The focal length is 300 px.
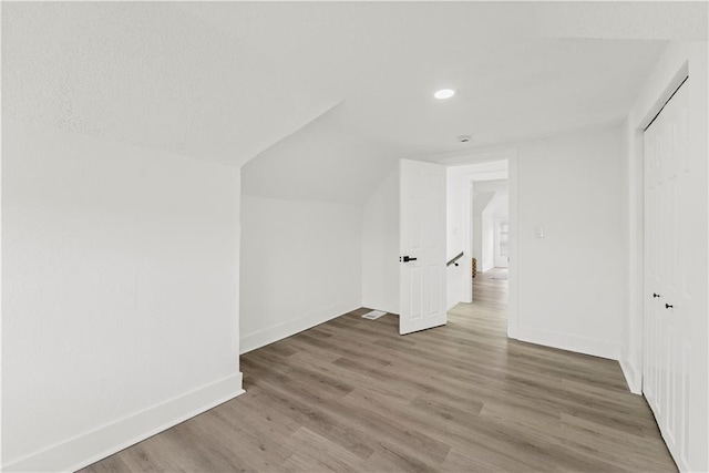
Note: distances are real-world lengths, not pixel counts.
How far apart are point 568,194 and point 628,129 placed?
76cm

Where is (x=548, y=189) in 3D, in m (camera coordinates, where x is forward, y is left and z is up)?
(3.20, -2.10, 0.50)

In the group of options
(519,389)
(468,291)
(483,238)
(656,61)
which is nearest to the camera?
(656,61)

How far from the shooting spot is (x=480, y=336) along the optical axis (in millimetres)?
3508

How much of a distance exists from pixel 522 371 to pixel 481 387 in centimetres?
54

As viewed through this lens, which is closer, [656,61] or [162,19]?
[162,19]

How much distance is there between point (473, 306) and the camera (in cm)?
483

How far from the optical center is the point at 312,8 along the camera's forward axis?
4.04ft

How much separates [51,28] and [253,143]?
42.4 inches

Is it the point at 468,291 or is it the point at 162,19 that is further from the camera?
the point at 468,291

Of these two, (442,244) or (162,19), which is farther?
(442,244)

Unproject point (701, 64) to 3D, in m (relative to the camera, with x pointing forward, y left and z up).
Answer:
(1.18, -1.39, 0.69)

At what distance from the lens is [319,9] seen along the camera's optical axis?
124 centimetres

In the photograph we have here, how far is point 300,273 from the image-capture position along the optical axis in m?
3.75

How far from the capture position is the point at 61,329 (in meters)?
1.54

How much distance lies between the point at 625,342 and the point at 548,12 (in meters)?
2.99

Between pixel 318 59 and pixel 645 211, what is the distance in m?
2.56

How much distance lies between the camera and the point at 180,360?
200 centimetres

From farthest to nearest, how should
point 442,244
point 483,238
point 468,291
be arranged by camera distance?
point 483,238 → point 468,291 → point 442,244

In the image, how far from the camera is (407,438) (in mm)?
1823

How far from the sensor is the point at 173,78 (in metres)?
1.52

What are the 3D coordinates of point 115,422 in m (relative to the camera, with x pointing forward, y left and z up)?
(1.72, 1.38, -1.08)

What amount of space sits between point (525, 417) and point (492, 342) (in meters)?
1.35
